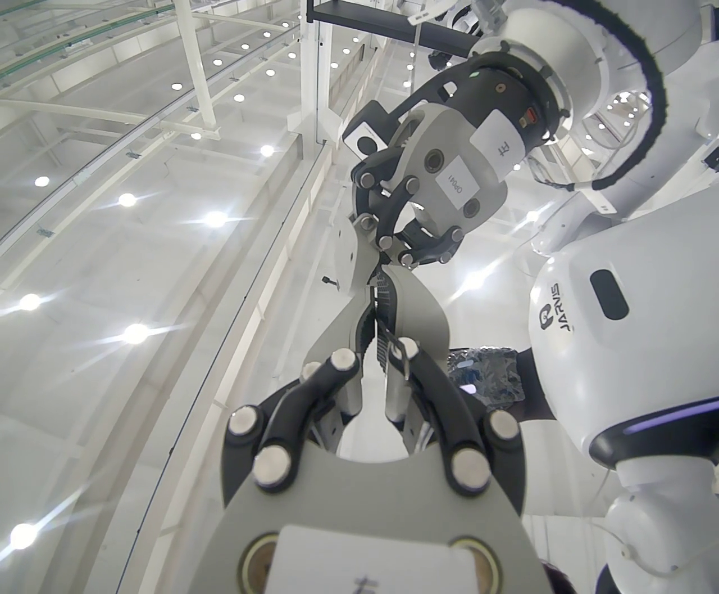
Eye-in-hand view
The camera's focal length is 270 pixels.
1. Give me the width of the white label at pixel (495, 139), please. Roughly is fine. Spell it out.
Two centimetres.
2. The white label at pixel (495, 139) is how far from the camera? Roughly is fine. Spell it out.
Fourteen centimetres.
